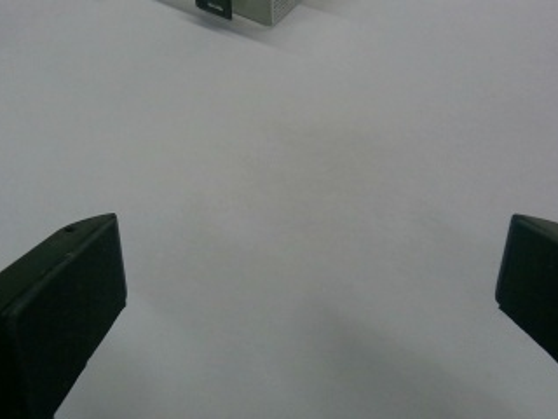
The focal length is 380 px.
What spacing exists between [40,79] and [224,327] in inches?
7.44

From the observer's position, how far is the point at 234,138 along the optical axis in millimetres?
197

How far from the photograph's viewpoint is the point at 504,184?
0.588ft

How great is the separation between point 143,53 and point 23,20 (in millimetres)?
100

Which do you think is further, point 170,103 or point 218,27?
point 218,27

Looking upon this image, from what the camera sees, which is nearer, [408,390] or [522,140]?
[408,390]

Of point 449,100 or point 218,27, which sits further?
point 218,27

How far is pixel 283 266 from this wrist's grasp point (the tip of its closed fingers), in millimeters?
54

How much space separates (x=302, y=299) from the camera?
156 mm

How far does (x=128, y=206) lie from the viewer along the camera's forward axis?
179 millimetres

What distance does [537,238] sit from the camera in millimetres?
78

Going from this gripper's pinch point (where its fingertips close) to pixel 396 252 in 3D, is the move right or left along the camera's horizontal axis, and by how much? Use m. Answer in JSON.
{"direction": "right", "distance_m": 0.044}

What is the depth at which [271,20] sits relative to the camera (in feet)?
0.761

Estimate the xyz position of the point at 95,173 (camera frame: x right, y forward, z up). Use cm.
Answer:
(-9.3, 18.9, 1.8)

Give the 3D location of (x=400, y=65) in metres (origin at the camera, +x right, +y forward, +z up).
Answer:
(0.070, 0.219, 0.083)

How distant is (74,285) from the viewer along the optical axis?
70 mm

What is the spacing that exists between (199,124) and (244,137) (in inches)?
1.04

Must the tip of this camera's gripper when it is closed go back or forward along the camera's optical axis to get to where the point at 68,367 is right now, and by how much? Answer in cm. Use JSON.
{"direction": "back", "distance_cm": 4.4}

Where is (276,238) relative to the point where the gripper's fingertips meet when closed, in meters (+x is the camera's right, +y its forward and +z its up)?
(-0.008, 0.057, -0.006)

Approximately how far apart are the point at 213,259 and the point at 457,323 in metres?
0.103

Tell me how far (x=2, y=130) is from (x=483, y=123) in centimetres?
25.9

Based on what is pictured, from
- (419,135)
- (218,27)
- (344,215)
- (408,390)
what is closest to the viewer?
(408,390)

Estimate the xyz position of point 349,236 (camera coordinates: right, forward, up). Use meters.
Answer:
(0.031, 0.169, -0.012)

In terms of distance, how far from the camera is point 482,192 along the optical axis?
177 millimetres

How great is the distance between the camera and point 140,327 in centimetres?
15.2

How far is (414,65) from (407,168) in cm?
7.3

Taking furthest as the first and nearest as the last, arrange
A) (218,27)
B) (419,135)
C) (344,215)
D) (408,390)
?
(218,27) > (419,135) > (344,215) > (408,390)
